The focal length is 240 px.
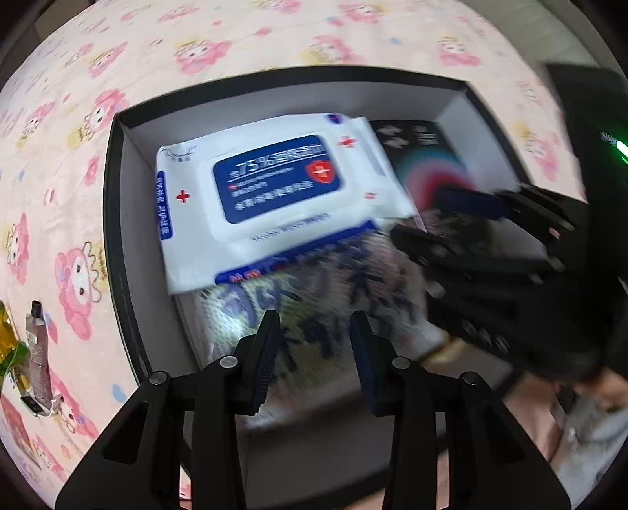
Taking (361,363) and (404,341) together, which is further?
(404,341)

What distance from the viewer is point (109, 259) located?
0.07 metres

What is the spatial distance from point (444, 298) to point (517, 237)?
0.582 feet

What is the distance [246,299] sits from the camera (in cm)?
14.6

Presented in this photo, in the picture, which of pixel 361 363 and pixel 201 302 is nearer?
pixel 361 363

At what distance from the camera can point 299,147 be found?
145 mm

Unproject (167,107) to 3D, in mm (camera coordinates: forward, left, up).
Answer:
(102, 84, 87)

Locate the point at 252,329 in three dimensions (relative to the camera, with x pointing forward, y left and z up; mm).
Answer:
(143, 37, -45)

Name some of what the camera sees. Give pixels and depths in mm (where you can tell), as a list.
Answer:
- small grey tube [37, 353]
- printed packet [314, 298]: 153 mm

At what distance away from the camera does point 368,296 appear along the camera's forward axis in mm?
158

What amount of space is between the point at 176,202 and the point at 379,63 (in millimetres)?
319

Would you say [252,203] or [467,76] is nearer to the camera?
[252,203]

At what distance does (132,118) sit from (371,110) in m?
0.18

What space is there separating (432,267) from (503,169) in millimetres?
165

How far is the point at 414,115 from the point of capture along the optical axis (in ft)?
0.64

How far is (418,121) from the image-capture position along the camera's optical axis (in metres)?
0.21

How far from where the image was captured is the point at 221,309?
142 mm

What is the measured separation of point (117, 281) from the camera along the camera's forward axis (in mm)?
77
